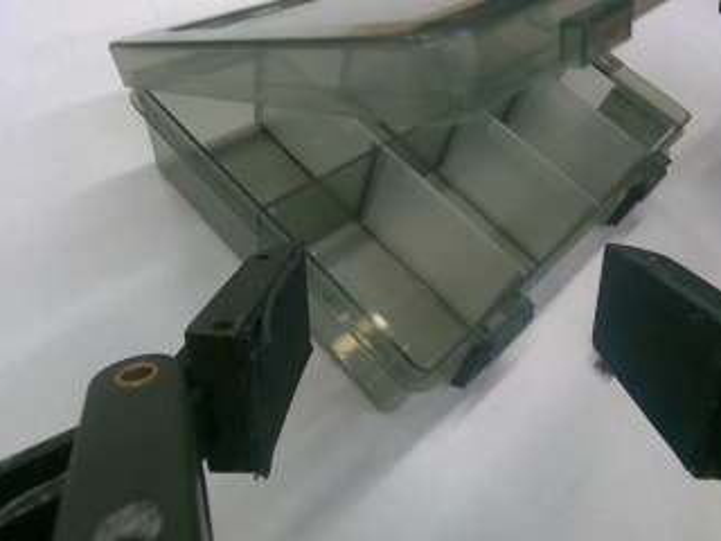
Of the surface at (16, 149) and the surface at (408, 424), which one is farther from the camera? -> The surface at (16, 149)
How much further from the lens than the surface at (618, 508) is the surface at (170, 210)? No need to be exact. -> Around 0.03 meters
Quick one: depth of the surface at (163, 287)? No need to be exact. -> Around 0.17 meters
